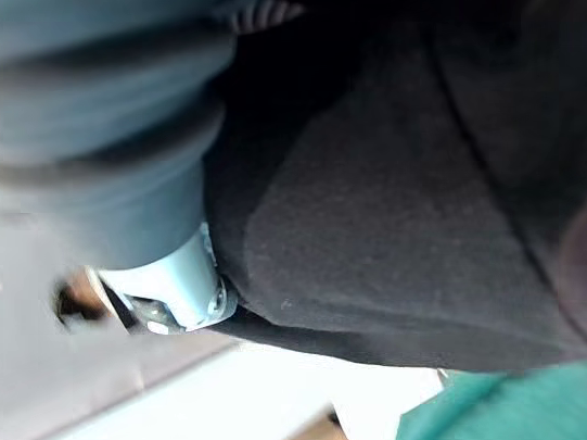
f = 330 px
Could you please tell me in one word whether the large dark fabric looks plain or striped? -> Plain
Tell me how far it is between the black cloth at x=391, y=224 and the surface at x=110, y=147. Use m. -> approx 0.076 m
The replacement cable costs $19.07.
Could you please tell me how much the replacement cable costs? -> It costs $19.07.
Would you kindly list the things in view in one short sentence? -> In view are a large piece of dark fabric, a ribbed grey-blue part with a pale end, a green item and a pale surface.
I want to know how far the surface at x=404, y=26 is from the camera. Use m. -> 0.070 m from the camera.
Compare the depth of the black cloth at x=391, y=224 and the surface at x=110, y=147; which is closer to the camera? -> That's the surface at x=110, y=147.
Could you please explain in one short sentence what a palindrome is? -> A palindrome is a word or phrase that reads the same forwards and backwards.
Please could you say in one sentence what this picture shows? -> It is a blurry close-up of dark fabric beside a ribbed, grey-blue cylindrical part, with something green in the lower right corner.
